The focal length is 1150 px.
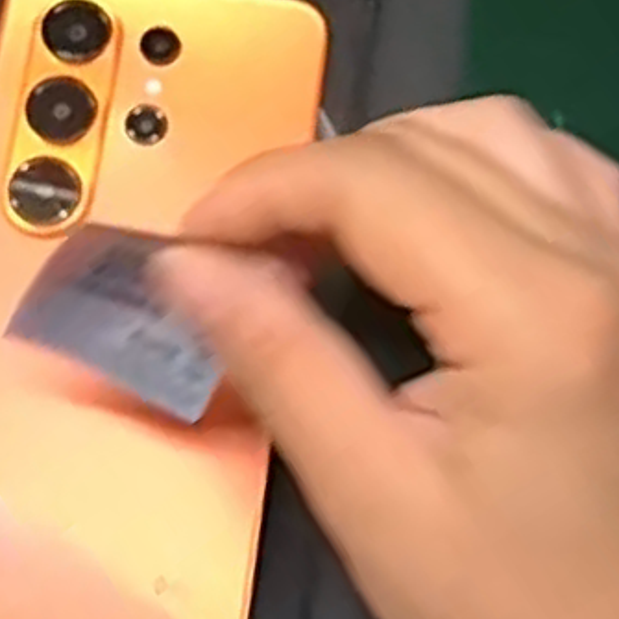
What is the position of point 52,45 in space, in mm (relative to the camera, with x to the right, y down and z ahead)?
(-60, -62, 265)

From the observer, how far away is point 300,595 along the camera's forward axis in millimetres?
243

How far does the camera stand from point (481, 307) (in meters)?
0.171

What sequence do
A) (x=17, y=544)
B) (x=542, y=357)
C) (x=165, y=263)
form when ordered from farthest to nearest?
(x=17, y=544), (x=165, y=263), (x=542, y=357)

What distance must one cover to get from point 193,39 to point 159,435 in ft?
0.305

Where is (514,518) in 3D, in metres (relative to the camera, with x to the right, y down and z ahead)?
(0.030, 0.031, 0.174)

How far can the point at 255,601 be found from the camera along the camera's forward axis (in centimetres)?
24.4

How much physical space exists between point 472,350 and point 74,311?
0.252ft

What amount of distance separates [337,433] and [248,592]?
71 mm

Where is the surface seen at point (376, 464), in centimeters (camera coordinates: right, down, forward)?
(1.0, 2.5, 18.5)

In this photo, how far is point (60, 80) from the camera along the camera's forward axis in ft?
0.861

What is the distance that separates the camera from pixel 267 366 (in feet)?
0.627

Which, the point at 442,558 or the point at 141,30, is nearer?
the point at 442,558

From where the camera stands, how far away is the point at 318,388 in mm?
190

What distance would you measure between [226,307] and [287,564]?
0.076 meters

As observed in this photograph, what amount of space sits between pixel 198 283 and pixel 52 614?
9.2 centimetres

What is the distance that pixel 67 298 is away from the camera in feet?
0.677

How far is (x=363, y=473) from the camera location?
0.186 meters

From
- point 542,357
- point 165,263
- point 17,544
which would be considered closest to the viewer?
point 542,357

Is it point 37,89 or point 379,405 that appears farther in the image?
point 37,89

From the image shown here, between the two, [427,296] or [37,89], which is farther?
[37,89]

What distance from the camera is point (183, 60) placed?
26.8cm

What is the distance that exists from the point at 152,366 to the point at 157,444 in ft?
0.135
